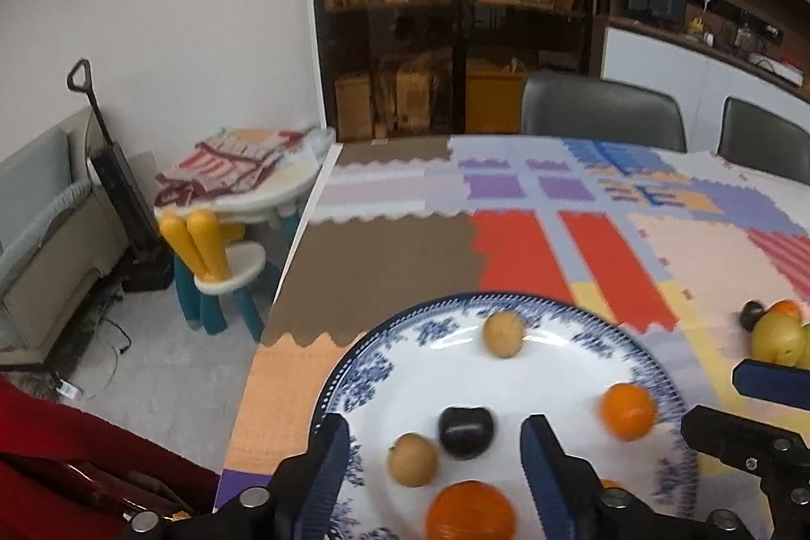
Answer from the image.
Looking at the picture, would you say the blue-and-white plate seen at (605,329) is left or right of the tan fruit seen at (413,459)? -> Right.
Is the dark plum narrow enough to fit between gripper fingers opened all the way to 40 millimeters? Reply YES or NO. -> YES.
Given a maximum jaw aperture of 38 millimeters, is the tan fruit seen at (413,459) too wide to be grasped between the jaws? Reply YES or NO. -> NO.
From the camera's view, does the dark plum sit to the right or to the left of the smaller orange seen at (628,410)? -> Left.
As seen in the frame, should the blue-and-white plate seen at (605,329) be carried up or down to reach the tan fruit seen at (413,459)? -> Down.
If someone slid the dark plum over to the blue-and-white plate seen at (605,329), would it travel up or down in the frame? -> Up.
